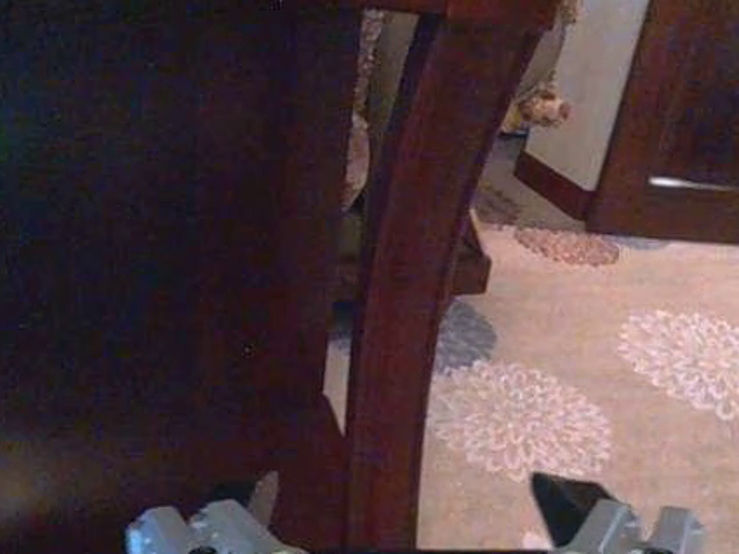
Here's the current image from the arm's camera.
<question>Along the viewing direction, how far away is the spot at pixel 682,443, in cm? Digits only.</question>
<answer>113.6</answer>
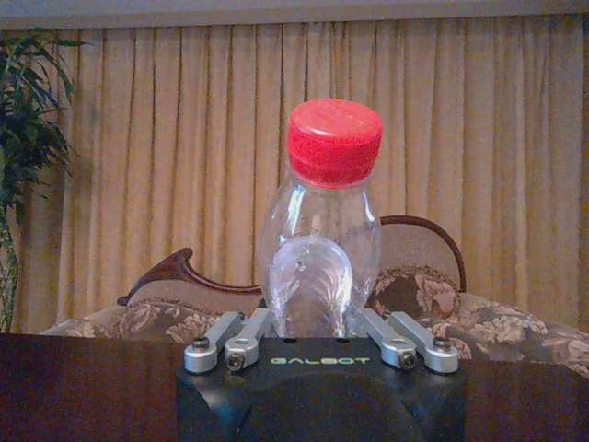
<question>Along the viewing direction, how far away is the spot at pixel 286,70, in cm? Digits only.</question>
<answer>231.9</answer>
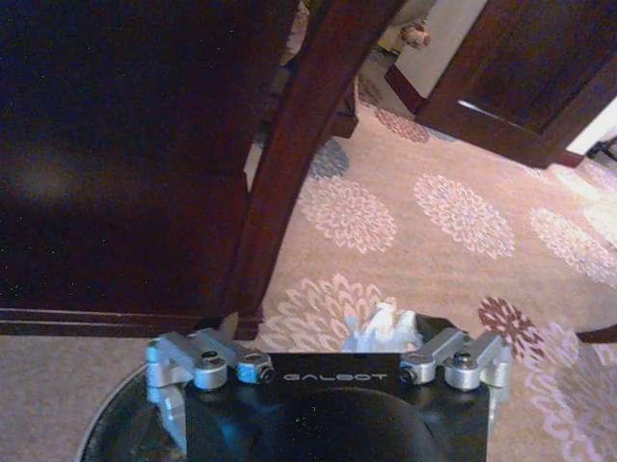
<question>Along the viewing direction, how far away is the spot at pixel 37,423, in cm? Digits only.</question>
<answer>54.5</answer>
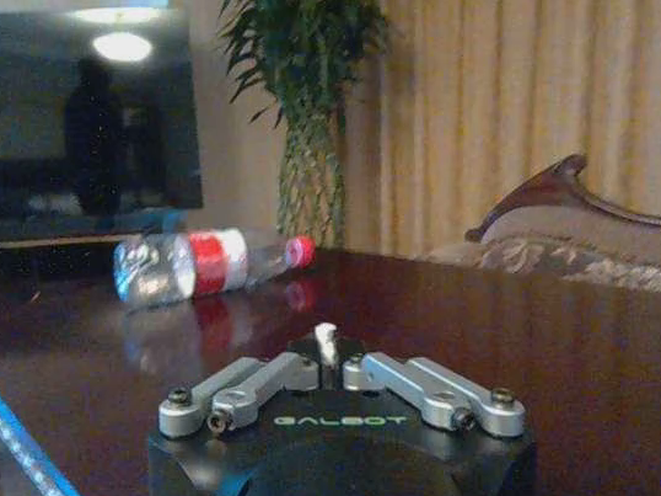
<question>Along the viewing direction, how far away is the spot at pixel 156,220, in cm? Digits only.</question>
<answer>247.0</answer>
